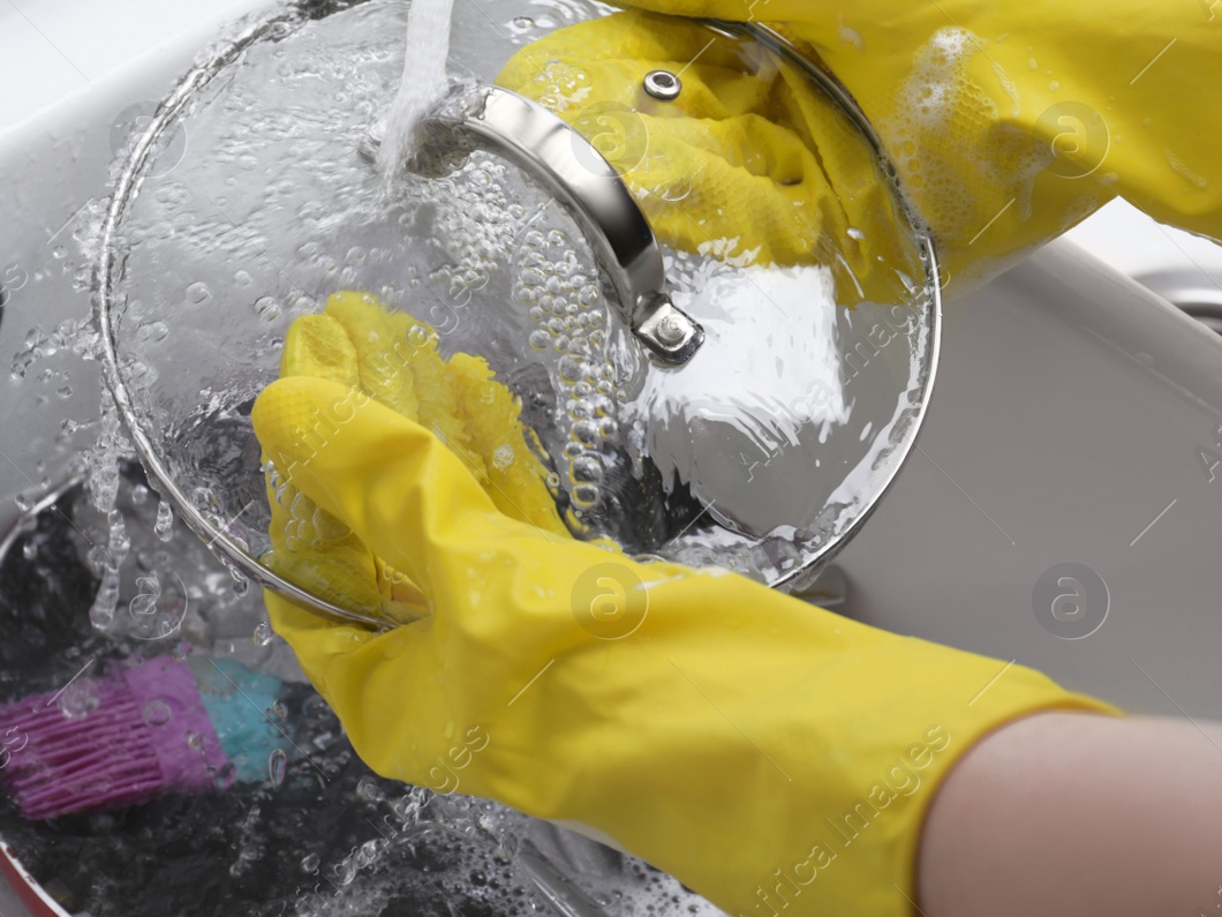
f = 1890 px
<question>Hey, which is nearer the camera, the chrome lid handle or the pink silicone brush? Return JSON.</question>
<answer>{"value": "chrome lid handle"}</answer>
<question>What is the maximum extent of the chrome lid handle (centimetres)? Return JSON.</question>
<answer>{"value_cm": 8.9}</answer>
<question>how long the pink silicone brush in real life
[centimetres] Return JSON.</question>
<answer>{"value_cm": 10.0}</answer>
<question>How wide must the gripper open to fit around the pink silicone brush (centimetres)? Return JSON.</question>
<answer>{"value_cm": 4.6}</answer>
<question>Calculate the distance from the pink silicone brush at (x=135, y=734) to the chrome lid handle at (x=579, y=198). [centimetres] Return JSON.</question>
<answer>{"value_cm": 28.4}</answer>
<question>what is distance of the metal rim of lid at (x=345, y=1) to the camera
[centimetres] Return JSON.</question>
<answer>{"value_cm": 55.8}</answer>
